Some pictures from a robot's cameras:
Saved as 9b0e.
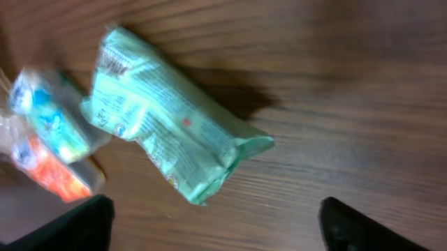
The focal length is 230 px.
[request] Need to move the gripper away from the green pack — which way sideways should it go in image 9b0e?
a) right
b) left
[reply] a) right
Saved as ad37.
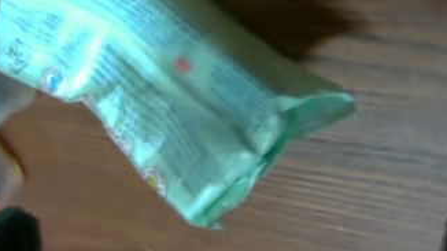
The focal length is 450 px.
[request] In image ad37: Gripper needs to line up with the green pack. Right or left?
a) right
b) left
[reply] b) left
